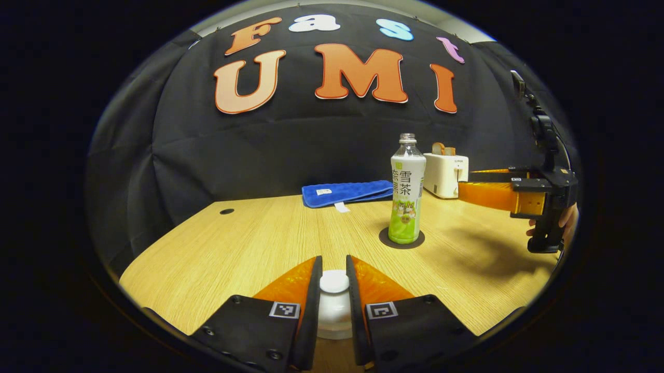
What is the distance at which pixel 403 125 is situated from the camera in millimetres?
586

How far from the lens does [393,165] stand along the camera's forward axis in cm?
24.3

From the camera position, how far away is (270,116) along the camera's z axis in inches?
20.54

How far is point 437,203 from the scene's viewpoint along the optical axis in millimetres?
452

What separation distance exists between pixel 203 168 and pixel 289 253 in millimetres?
559

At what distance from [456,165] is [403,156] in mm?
326

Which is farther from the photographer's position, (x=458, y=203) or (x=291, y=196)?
(x=291, y=196)

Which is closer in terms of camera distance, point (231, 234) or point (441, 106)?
point (231, 234)

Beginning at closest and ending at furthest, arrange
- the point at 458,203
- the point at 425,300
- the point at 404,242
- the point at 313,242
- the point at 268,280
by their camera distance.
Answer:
the point at 425,300
the point at 268,280
the point at 404,242
the point at 313,242
the point at 458,203

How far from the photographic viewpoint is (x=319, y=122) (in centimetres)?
56.4

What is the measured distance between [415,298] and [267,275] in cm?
23.9

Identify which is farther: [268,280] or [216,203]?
[216,203]

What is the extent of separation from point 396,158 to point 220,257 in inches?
15.18

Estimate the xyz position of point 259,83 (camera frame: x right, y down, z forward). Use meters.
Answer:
(-0.280, -0.459, 0.462)

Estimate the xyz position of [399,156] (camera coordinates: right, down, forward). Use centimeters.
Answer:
(10.1, -5.7, 23.2)

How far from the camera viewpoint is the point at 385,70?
488 millimetres

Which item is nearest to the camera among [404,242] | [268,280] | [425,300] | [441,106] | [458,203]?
[425,300]

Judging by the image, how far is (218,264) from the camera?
0.749 feet

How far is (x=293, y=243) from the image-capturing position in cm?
32.9

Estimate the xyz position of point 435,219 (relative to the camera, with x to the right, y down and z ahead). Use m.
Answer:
(0.258, 0.087, 0.352)

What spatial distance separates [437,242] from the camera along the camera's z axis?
10.41 inches

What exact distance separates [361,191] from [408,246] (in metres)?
0.326

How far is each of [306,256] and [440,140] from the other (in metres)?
0.690
